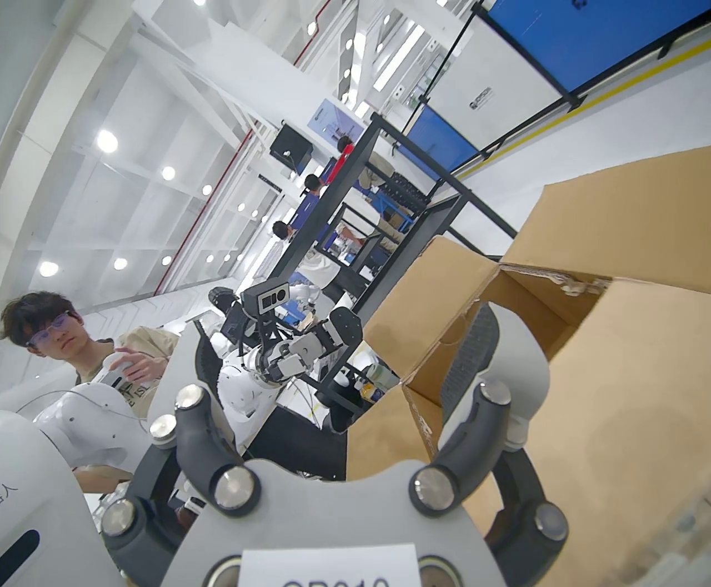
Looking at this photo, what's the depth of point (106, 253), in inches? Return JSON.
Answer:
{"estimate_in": 151.1}
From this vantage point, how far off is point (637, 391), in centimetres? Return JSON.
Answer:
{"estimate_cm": 15.1}
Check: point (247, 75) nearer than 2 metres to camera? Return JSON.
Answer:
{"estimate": false}
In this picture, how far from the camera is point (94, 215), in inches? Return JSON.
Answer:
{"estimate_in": 135.1}
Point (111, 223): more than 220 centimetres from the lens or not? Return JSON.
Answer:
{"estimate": true}
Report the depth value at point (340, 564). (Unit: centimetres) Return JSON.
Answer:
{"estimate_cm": 4.5}
